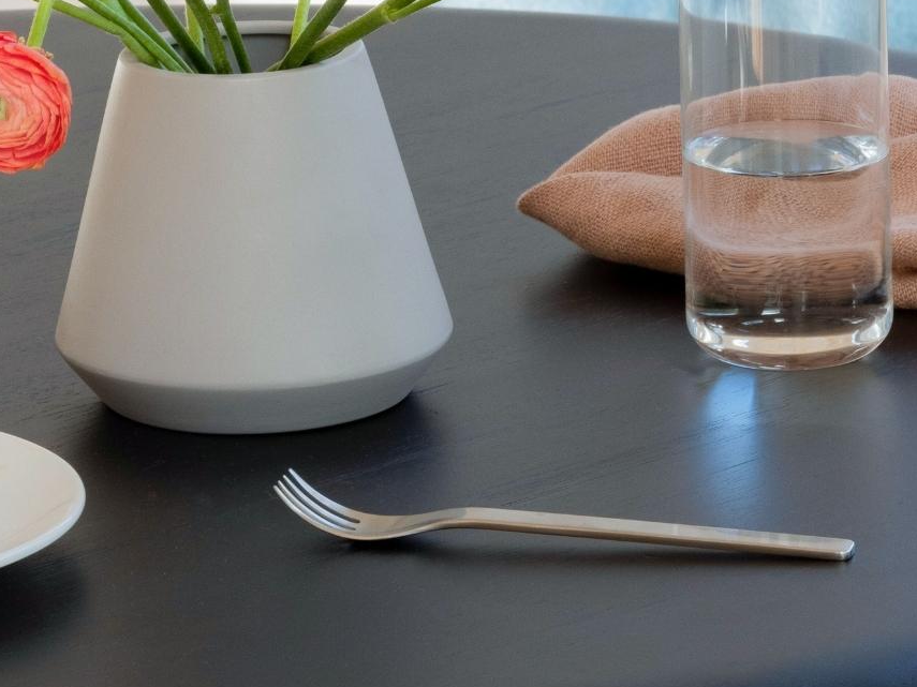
Where along the depth axis is the white ceramic vase @ [249, 251], counting from the camera?
1) 1.31 meters 2) 0.67 meters 3) 0.34 meters
Answer: 1
How far is the white ceramic vase @ [249, 251] away from the silver fork @ [545, 523]?
1) 1.04 meters 2) 0.27 meters 3) 0.53 meters 4) 0.14 meters
Answer: 4
I'm wondering how far the point at [150, 73] is from the point at [615, 348].
1) 0.21 meters 2) 0.11 meters
Answer: 1
What depth does the camera see the point at [533, 251] at?
1) 1.54 meters 2) 0.86 meters
Answer: 1
The silver fork is how far from the camera?
1) 1.26 meters 2) 0.59 meters
Answer: 1
